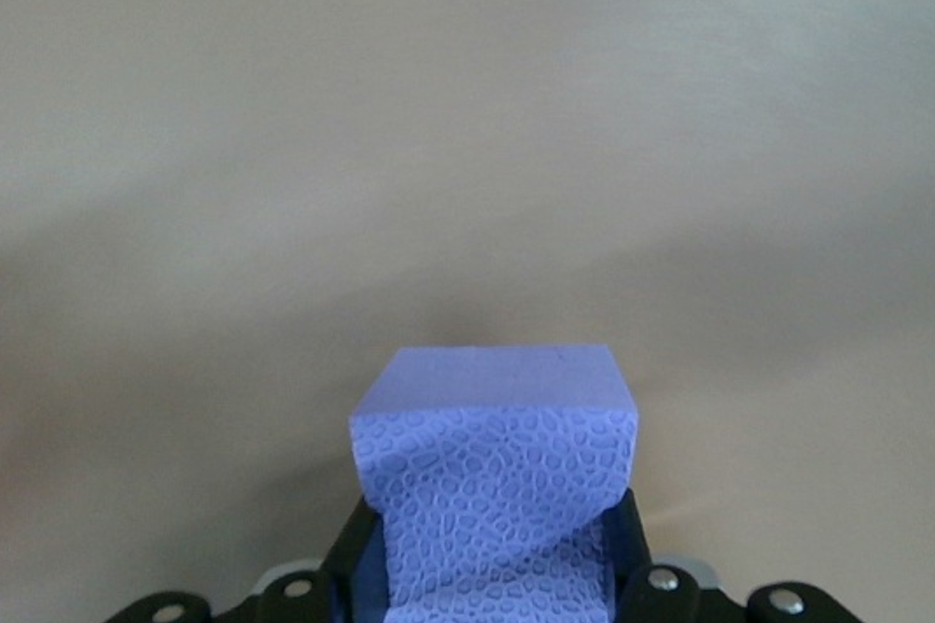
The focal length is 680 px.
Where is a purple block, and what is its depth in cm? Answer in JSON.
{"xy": [492, 450], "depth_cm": 13.9}
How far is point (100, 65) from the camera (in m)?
0.292
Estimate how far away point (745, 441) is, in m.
0.306
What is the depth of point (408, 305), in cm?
30.2
